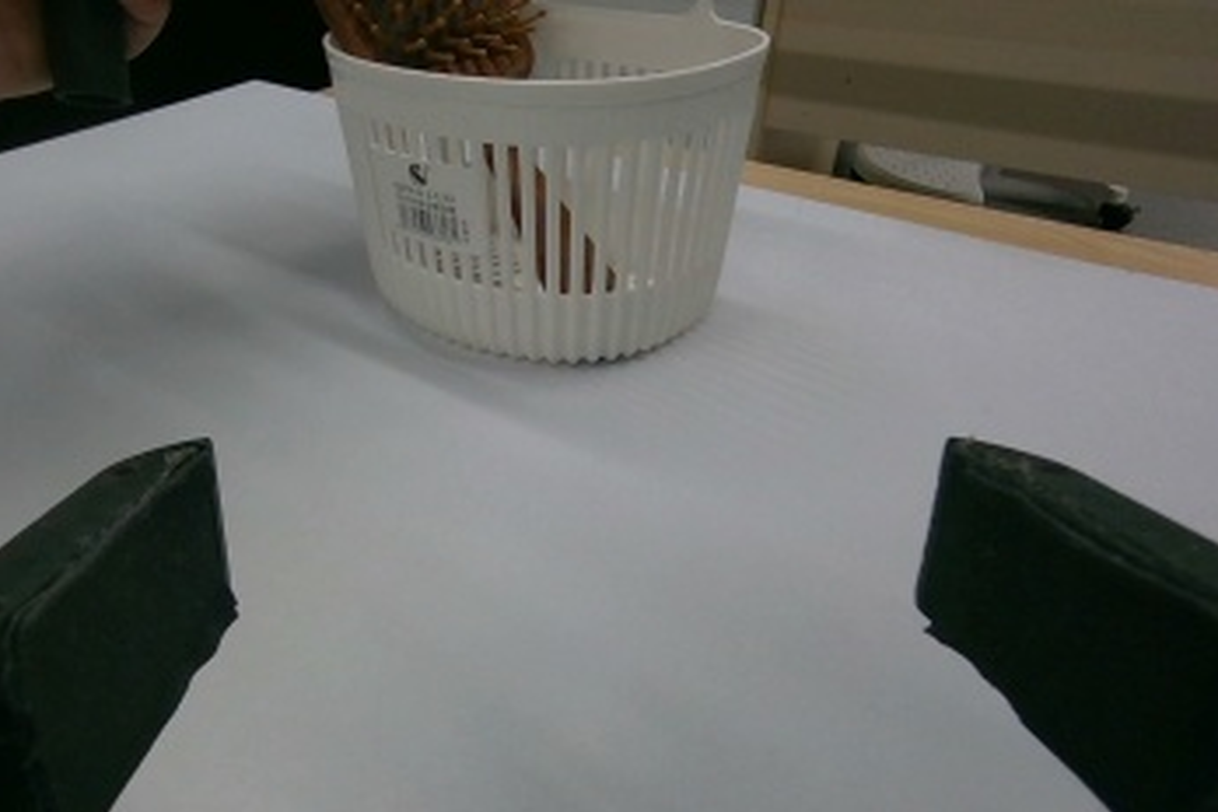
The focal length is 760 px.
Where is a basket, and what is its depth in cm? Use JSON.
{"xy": [547, 183], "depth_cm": 23.8}
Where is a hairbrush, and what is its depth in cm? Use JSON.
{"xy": [442, 36], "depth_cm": 28.1}
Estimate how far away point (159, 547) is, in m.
0.073
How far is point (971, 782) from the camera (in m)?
0.157
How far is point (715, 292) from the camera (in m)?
0.304
